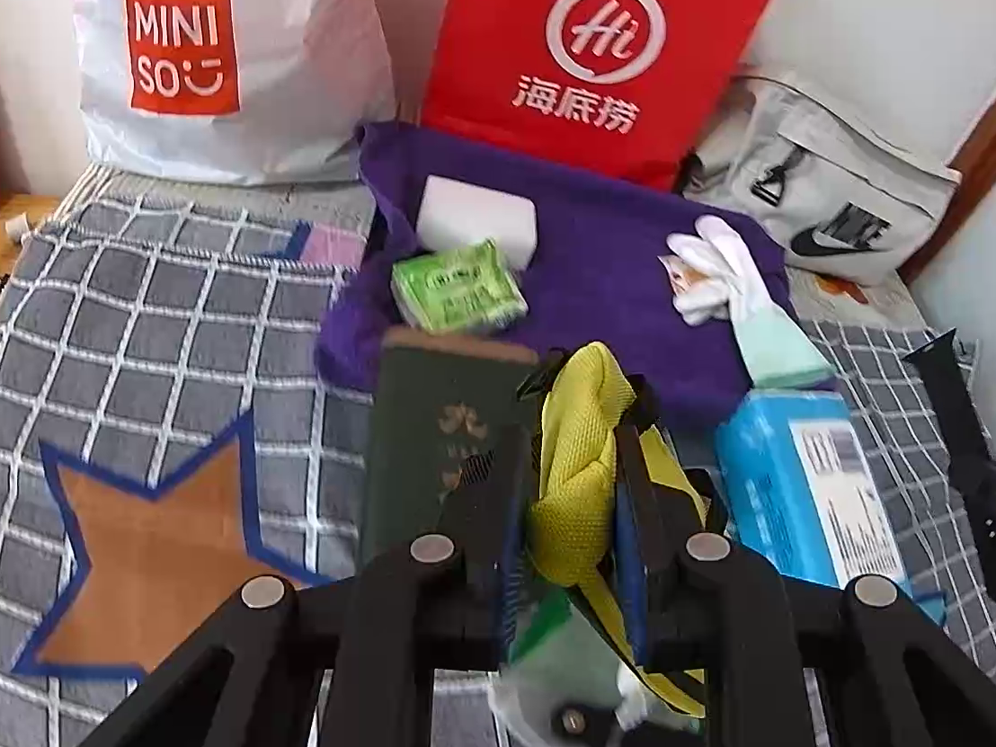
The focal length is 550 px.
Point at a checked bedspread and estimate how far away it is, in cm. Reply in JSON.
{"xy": [153, 325], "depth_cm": 25.9}
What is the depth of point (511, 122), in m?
0.419
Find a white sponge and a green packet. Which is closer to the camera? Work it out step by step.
White sponge: at (476, 211), depth ≈ 37.3 cm
Green packet: at (459, 284), depth ≈ 32.1 cm
Compare the depths: 32.1 < 37.3
Closer: green packet
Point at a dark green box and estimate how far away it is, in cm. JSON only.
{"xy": [431, 442], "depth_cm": 22.2}
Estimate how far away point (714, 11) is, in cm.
35.8
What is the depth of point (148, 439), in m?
0.219
